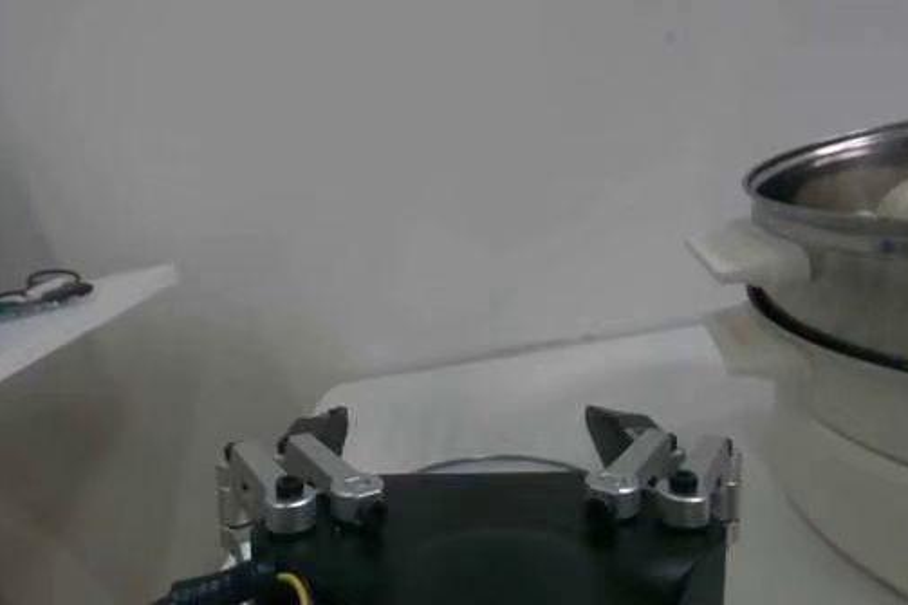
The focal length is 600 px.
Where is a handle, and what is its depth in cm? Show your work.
Pixel: (746, 257)
Opposite edges: (692, 252), (804, 252)
Apparent size = 804 - 692 = 112 px
Real size ≈ 6.1 cm
Distance from the camera = focal length * real size / apparent size = 600 * 6.1 / 112 = 32.7 cm
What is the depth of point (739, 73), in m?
0.623
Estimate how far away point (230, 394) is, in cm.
80.4
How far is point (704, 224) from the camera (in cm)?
67.2
